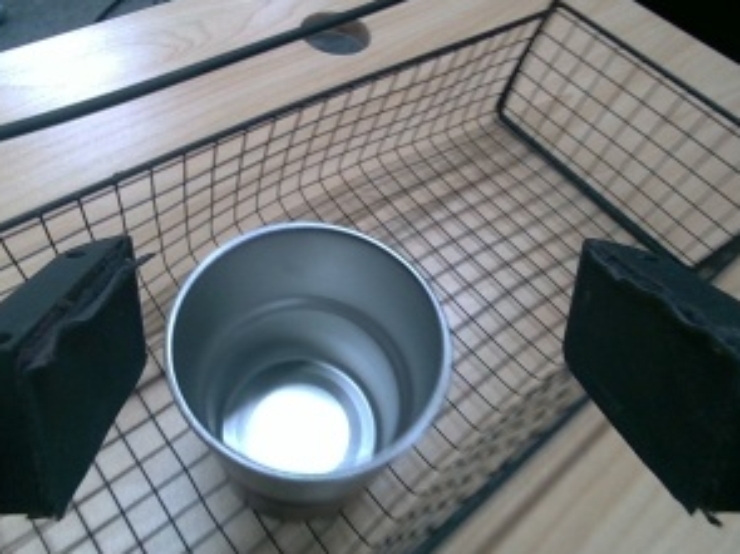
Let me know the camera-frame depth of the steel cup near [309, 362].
8.5 inches.
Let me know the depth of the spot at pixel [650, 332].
3.3 inches.
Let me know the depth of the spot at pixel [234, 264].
6.7 inches.
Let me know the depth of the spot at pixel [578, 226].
12.3 inches.
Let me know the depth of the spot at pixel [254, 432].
8.0 inches.
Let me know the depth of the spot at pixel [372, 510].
8.3 inches.
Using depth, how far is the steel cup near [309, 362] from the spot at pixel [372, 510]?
2.4 inches.
